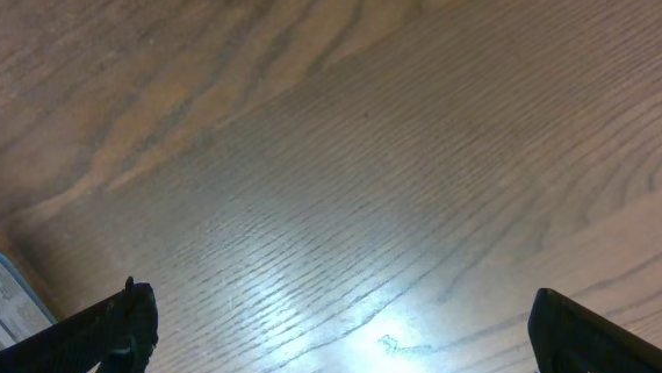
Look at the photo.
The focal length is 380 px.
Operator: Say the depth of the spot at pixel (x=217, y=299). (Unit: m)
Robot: 0.252
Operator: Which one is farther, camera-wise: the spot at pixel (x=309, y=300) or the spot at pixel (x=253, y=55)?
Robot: spot at pixel (x=309, y=300)
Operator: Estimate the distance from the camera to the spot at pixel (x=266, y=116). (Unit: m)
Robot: 0.226
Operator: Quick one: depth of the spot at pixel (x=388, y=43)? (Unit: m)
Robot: 0.219
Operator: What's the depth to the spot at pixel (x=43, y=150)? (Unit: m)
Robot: 0.226
